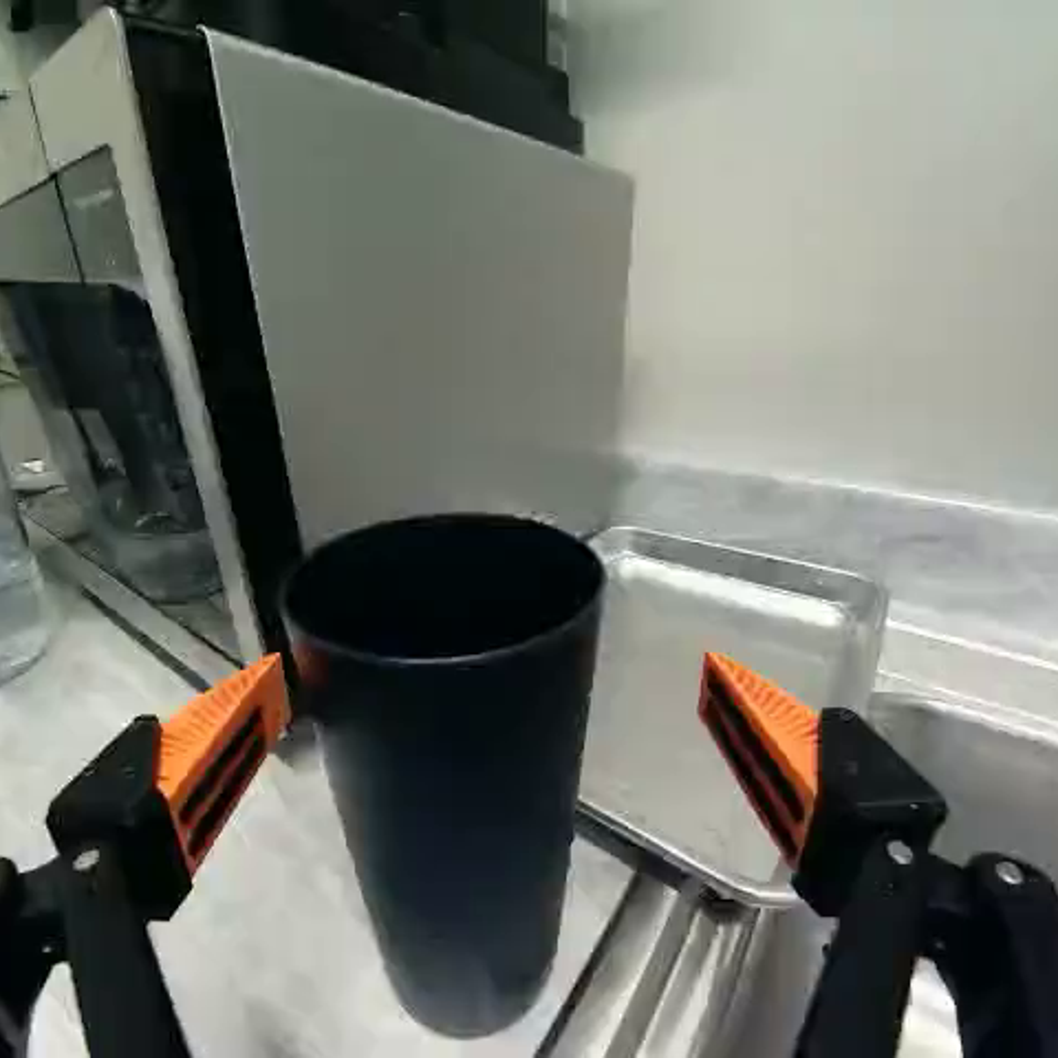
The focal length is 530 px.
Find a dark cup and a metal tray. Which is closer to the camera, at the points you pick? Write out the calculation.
Dark cup: pixel (441, 633), depth ≈ 20.1 cm
Metal tray: pixel (805, 622), depth ≈ 41.5 cm
Comparison: 20.1 < 41.5
Answer: dark cup
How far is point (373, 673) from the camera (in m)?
0.113
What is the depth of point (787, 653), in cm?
38.0
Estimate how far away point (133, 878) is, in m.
0.107
